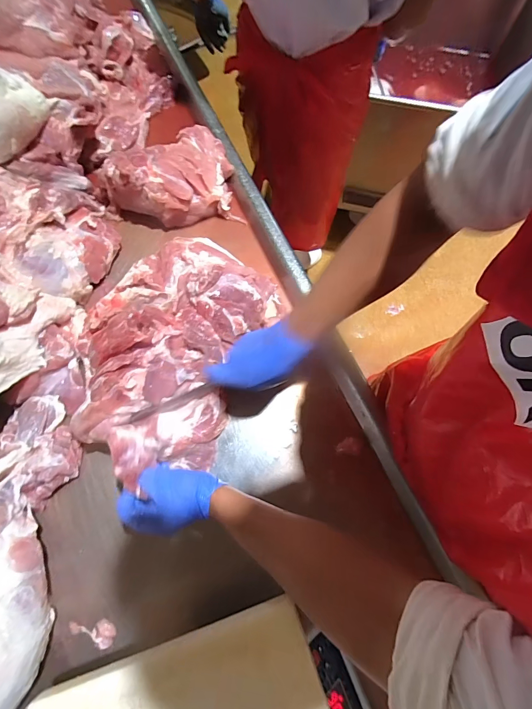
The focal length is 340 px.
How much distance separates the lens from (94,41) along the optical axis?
72.2 cm

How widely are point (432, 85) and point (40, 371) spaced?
1.635 metres

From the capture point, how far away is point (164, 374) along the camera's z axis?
1.652 ft

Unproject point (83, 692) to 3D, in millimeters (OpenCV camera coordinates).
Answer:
(-194, 358, 365)

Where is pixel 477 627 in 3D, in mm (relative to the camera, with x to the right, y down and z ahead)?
(136, 175, 221)

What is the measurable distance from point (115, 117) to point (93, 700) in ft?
2.996

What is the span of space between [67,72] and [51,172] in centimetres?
18.2

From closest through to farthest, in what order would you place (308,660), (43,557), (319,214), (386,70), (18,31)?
(308,660)
(43,557)
(18,31)
(319,214)
(386,70)

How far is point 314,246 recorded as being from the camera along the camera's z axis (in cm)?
127.0

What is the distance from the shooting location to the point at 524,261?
126 mm

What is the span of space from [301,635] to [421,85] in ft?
5.636

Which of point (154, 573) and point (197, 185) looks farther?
point (197, 185)

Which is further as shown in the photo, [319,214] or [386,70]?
[386,70]

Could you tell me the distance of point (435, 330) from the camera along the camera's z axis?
138.4cm

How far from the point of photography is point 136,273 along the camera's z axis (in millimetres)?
551

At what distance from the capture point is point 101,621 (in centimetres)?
50.2

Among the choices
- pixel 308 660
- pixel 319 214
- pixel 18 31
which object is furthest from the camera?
pixel 319 214

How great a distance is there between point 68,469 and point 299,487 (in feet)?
1.182

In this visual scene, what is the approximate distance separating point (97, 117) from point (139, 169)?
149mm

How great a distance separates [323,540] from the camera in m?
0.361

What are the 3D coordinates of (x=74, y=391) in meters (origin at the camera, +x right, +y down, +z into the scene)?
(-0.323, 0.062, 0.580)

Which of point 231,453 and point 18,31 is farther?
point 18,31

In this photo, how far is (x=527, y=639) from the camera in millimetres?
214
